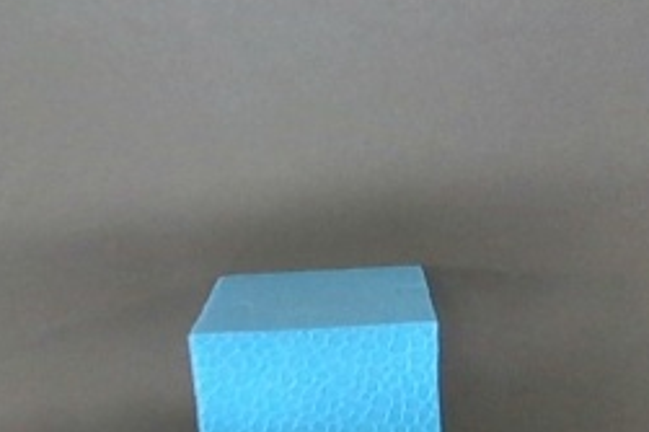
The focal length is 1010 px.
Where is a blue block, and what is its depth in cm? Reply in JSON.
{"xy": [319, 399], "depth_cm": 21.0}
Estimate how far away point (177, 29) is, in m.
0.278
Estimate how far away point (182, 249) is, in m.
0.287
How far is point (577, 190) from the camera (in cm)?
28.4
